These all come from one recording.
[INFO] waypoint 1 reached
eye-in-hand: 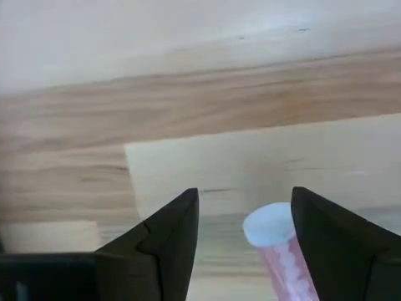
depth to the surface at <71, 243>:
18 centimeters.
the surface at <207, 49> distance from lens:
13 centimeters.
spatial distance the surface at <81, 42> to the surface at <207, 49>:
7 centimeters.
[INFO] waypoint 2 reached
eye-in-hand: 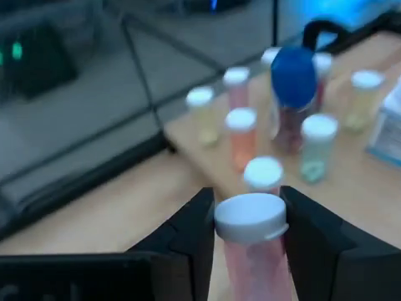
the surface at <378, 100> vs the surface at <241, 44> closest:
The surface at <378, 100>.
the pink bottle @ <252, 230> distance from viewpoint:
9 centimeters.
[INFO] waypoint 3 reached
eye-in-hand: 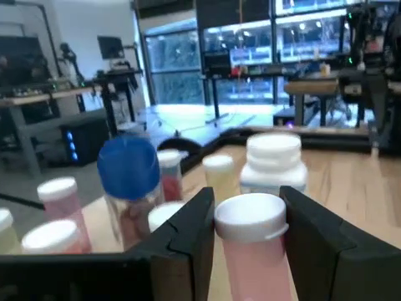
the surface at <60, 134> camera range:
314 centimeters.
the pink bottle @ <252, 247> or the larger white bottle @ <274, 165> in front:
The pink bottle.
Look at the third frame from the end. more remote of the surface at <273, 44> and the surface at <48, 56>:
The surface at <48, 56>.
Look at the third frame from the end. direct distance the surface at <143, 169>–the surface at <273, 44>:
9 centimeters.
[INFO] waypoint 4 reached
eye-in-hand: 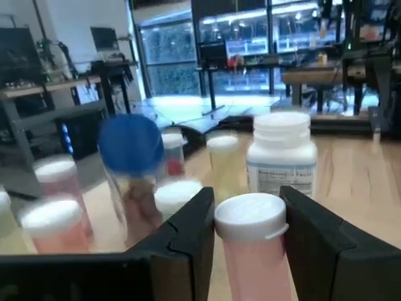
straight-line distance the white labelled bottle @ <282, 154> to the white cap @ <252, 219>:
10 centimeters.
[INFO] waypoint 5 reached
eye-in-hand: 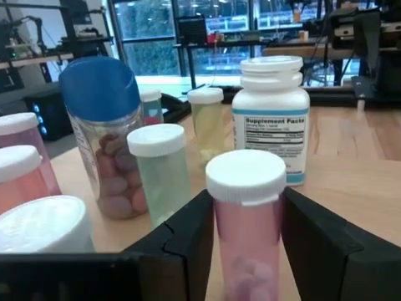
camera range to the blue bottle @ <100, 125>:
14 centimeters.
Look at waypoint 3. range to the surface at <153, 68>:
484 centimeters.
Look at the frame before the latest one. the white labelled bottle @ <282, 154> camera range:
18 centimeters.
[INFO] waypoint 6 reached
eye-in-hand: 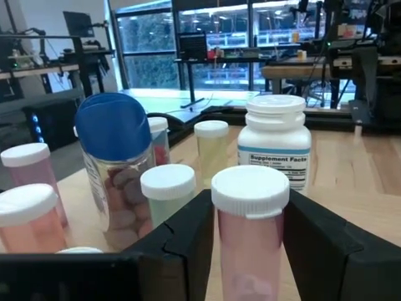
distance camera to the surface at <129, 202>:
16 centimeters.
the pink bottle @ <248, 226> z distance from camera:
9 centimeters.
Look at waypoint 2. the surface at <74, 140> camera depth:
184 centimeters.
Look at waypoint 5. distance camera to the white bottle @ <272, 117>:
17 centimeters.
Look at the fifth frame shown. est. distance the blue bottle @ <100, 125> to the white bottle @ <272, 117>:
10 centimeters.
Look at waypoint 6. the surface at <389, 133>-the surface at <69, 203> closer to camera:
The surface at <69, 203>.
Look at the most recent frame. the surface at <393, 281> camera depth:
4 centimeters.
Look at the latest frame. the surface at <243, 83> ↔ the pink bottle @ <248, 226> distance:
377 centimeters.
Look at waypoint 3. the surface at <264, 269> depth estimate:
9 centimeters.
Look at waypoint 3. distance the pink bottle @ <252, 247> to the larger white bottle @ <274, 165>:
10 centimeters.
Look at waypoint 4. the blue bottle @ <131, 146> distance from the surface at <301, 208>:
11 centimeters.
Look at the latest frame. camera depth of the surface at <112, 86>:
426 centimeters.
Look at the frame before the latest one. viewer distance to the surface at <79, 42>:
334 centimeters.
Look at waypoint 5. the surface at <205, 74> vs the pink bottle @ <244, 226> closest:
The pink bottle @ <244, 226>.
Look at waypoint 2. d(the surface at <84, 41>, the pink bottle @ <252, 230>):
308 centimeters.
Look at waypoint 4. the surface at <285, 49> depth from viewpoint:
355 centimeters.
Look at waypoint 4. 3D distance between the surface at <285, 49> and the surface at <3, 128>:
343 centimeters.
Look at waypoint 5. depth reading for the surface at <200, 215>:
8 centimeters.
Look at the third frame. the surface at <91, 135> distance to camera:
310 centimeters.
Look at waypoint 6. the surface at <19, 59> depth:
284 centimeters.
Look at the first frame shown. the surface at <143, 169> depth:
15 centimeters.
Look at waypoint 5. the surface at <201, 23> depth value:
341 centimeters.
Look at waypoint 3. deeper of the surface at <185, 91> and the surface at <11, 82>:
The surface at <185, 91>.
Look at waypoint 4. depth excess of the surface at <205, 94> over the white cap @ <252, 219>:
419 centimeters.
